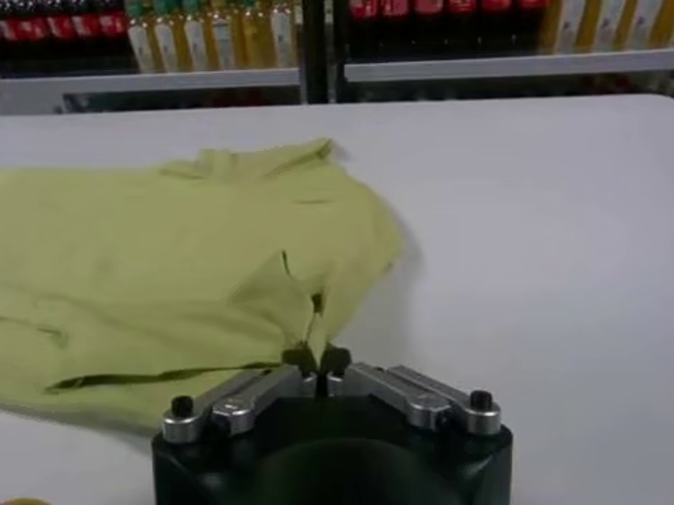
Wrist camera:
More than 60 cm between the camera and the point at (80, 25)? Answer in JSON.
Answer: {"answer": true}
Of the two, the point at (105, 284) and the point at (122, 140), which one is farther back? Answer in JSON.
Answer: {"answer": "point at (122, 140)"}
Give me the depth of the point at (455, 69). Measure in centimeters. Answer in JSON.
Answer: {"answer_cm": 104.5}
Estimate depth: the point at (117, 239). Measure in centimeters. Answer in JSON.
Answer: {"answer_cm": 38.0}
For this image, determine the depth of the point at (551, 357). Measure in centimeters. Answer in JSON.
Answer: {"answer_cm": 27.5}
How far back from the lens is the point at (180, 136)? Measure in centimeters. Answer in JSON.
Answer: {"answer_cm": 57.4}
